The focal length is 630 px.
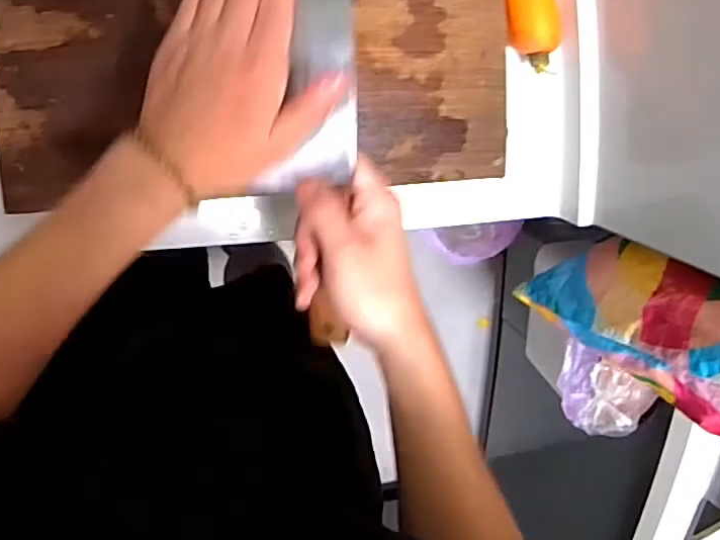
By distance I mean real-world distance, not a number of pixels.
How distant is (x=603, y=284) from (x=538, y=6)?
26.7cm

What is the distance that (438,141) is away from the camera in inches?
21.40

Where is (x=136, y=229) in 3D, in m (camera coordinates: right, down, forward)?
(-0.124, -0.021, 0.333)

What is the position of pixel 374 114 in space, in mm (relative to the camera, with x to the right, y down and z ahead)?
(14, -129, 516)

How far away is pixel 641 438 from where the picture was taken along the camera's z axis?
2.934 feet

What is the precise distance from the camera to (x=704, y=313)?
1.442ft

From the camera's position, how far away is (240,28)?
0.348 m

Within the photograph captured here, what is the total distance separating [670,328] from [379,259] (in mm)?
271

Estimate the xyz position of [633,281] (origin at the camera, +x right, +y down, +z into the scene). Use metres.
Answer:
(0.258, 0.018, 0.547)

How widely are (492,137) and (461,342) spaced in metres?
1.125

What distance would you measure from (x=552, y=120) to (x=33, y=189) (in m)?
0.476

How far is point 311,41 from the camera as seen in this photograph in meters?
0.360

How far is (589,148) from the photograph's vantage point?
0.564 m

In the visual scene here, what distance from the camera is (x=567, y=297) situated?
2.063 ft

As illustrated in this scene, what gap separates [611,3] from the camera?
551 millimetres

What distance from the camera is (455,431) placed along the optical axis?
1.296 ft
